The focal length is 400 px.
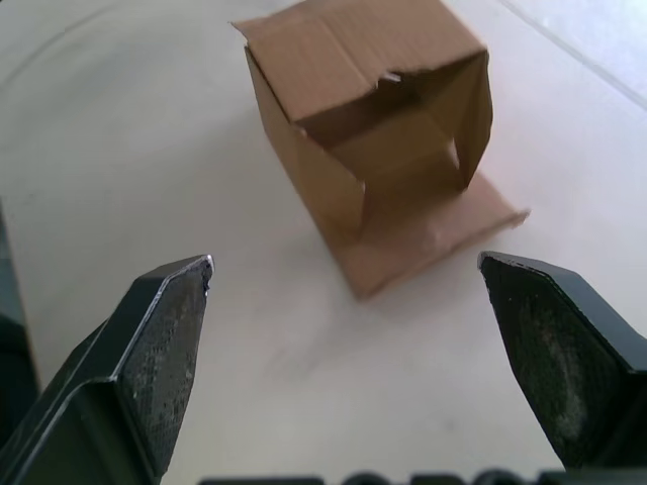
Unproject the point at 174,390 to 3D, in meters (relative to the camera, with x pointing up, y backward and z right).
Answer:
(-0.028, -0.074, -0.029)

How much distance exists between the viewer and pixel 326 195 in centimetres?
19.5

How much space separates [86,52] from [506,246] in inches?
12.96

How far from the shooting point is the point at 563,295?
69 millimetres

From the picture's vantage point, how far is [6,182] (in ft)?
0.82

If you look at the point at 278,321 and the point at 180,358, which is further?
the point at 278,321

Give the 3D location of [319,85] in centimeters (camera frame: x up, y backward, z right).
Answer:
(7.3, -18.1, -0.3)

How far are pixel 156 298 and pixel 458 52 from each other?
17.6 cm

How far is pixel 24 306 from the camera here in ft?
0.69

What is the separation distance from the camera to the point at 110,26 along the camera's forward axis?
30.8cm

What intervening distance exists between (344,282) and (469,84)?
0.12 metres

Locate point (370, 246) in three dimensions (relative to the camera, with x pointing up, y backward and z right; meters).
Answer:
(-0.001, -0.205, 0.023)

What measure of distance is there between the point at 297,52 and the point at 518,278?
15.9 cm

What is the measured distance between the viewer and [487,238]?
20.0 cm

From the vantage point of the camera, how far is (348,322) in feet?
0.60

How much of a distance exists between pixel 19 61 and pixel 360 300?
0.32 m

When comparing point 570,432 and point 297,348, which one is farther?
point 297,348

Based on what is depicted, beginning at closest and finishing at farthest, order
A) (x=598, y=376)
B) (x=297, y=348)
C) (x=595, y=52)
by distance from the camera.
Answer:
(x=598, y=376)
(x=297, y=348)
(x=595, y=52)

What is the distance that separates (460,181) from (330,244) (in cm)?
7.9

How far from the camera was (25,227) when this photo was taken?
0.765ft

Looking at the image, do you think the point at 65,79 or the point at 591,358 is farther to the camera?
the point at 65,79

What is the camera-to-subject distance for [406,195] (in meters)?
0.21

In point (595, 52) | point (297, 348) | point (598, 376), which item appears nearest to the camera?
point (598, 376)
